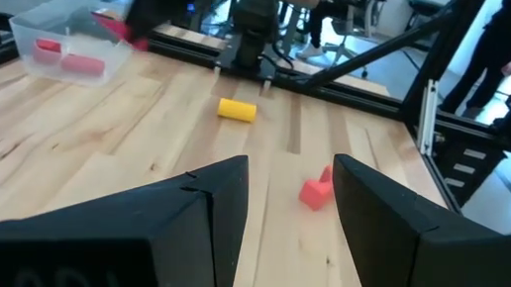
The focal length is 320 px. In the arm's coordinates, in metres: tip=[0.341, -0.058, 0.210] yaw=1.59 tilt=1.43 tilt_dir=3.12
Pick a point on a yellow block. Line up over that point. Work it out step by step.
Yellow block: at (235, 110)
Where the gripper would land: below the image
Offset right in the image ≈ -0.004 m
Offset up in the image ≈ 0.376 m
Image right, in the arm's axes = (cos(yaw), sin(yaw)) = (cos(1.59), sin(1.59)) = (-0.019, 1.000)
Image up, in the arm's axes = (-sin(yaw), cos(yaw)) = (-1.000, -0.019)
Move = offset right * image right + offset up * image up = -0.004 * (-0.019, 1.000) + 0.376 * (-1.000, -0.019) = (-0.376, -0.011) m
New position = tip + move = (0.341, -0.058) + (-0.376, -0.011) = (-0.035, -0.069) m
Distance to move = sqrt((-0.376)^2 + (-0.011)^2) = 0.376 m
Lined up to begin with (within 0.02 m)? 0.376 >= 0.02, so no
